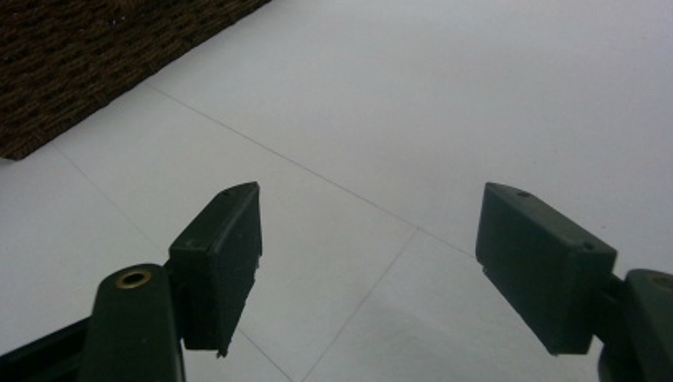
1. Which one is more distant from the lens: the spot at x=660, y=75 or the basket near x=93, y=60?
the basket near x=93, y=60
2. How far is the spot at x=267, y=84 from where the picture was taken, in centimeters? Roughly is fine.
29 centimeters
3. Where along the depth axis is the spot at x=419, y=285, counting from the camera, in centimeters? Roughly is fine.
16 centimeters
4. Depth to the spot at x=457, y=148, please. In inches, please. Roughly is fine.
8 inches
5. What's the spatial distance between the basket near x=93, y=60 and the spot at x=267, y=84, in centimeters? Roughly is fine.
15 centimeters
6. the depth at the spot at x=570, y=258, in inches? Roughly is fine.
3 inches
